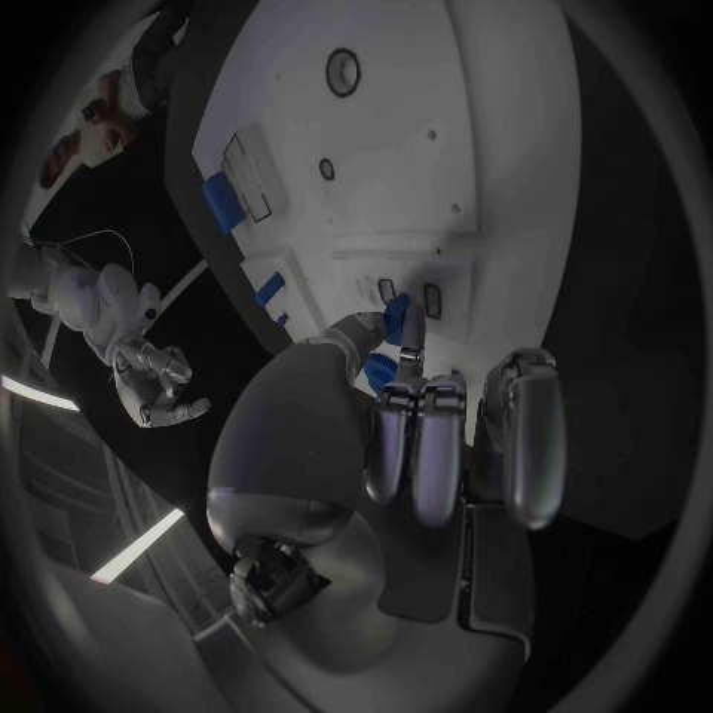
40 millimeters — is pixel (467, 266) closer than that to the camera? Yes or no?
No.
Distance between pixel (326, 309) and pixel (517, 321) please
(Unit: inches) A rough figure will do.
About 8 inches.
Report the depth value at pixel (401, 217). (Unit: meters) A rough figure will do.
About 0.11 meters.
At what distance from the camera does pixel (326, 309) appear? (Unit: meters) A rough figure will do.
About 0.24 meters.
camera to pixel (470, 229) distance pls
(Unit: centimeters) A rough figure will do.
About 9 centimeters.
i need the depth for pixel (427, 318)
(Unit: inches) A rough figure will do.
About 6 inches.
